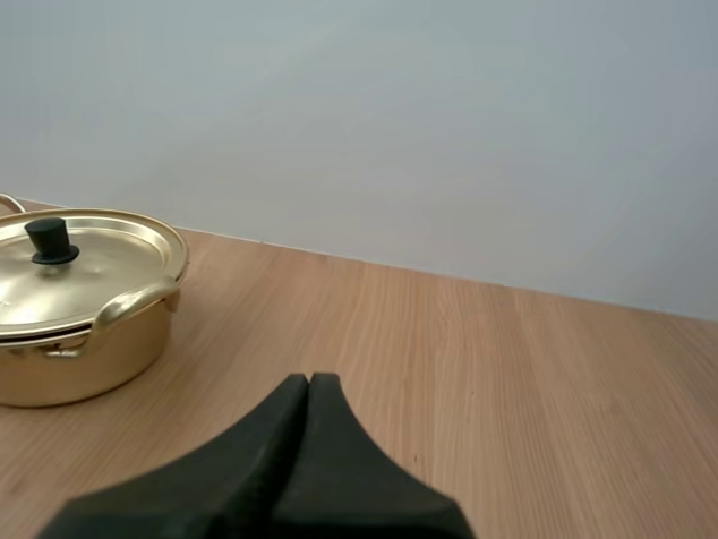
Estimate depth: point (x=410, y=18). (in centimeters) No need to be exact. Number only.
38

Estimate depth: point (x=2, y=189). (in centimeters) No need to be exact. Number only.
55

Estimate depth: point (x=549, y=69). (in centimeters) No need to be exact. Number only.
39

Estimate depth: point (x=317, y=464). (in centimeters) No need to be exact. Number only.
7

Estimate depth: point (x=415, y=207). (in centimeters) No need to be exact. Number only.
47

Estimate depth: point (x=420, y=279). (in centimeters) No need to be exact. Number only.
48

